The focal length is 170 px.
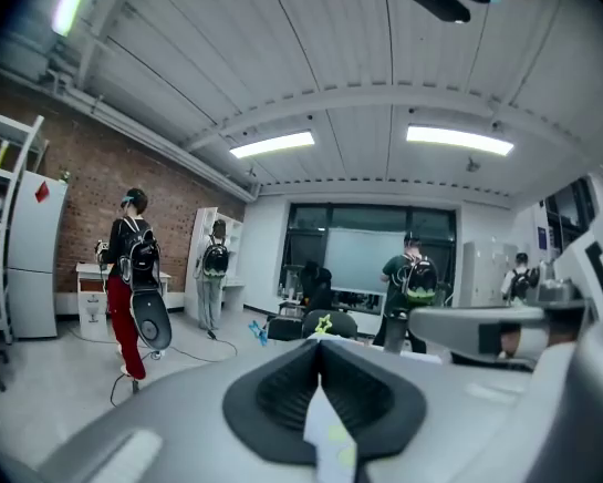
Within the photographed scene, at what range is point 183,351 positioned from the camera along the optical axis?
4.763ft

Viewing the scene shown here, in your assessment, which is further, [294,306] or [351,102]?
[294,306]

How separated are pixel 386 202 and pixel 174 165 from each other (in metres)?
3.95

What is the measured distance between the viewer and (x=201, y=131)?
2183 mm

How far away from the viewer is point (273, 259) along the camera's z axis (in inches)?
136.32

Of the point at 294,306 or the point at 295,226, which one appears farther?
the point at 295,226

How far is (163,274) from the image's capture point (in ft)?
6.82

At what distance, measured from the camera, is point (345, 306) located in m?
3.17

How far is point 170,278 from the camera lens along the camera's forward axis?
249.1 centimetres

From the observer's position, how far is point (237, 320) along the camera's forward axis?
271.9 centimetres

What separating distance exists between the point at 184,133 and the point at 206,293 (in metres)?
2.54

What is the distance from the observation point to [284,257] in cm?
375.3

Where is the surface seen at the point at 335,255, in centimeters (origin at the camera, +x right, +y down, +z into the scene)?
(70.8, 28.3, 338.1)

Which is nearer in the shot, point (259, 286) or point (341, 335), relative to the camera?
point (341, 335)

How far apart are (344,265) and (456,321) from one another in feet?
10.89

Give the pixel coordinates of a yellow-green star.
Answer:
(324, 324)

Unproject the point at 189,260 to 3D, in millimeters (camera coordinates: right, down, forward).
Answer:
(-2037, 319, 2754)

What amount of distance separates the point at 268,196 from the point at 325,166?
1615 mm
